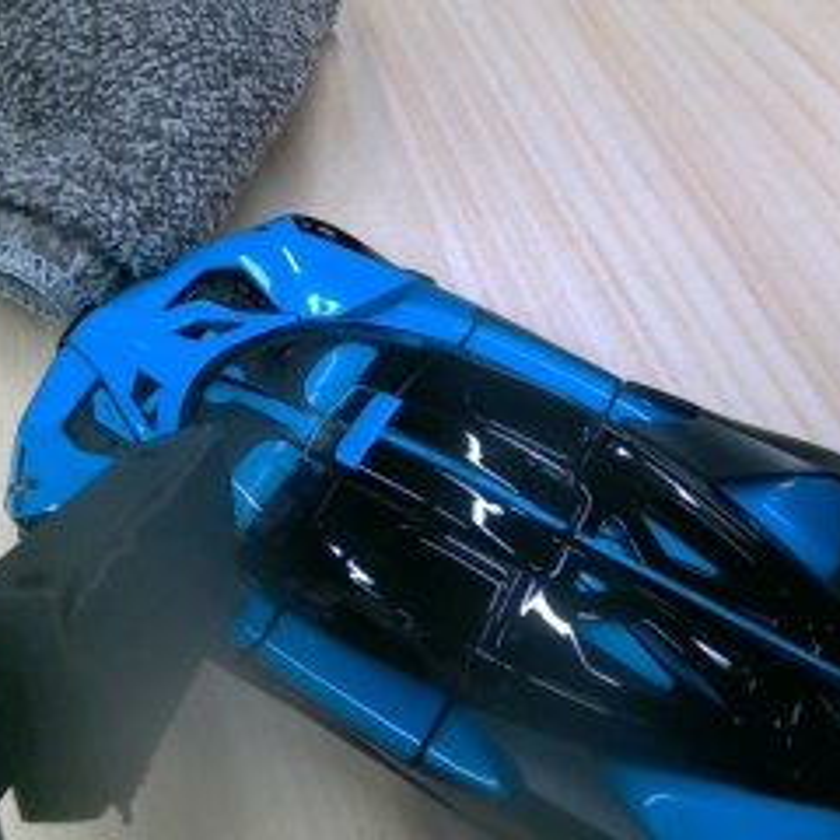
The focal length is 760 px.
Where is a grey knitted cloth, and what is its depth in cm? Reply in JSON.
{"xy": [43, 159], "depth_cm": 13.4}
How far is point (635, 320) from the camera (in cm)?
14.8
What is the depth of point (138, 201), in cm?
13.2
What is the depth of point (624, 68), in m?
0.181
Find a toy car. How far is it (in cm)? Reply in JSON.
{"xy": [540, 551], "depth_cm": 9.2}
